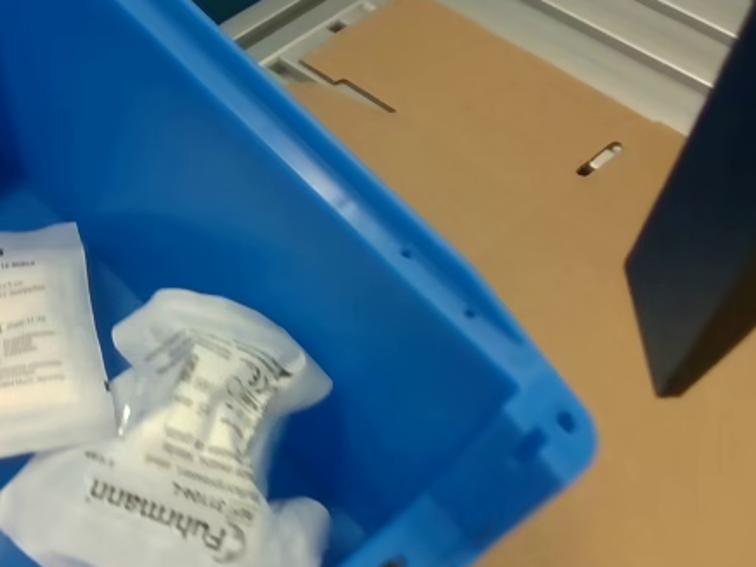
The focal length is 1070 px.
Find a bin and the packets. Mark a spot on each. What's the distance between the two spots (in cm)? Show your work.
Bin: pixel (484, 366), depth ≈ 24.0 cm
Packets: pixel (170, 469), depth ≈ 29.7 cm
Gap in the image plane ≈ 7.8 cm
Depth gap = 29.7 - 24.0 = 5.7 cm
Distance = √(gap in the image plane² + depth gap²) = √(7.8² + 5.7²) = 9.7 cm
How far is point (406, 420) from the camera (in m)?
0.28
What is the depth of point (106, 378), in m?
0.34
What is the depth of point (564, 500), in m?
0.35
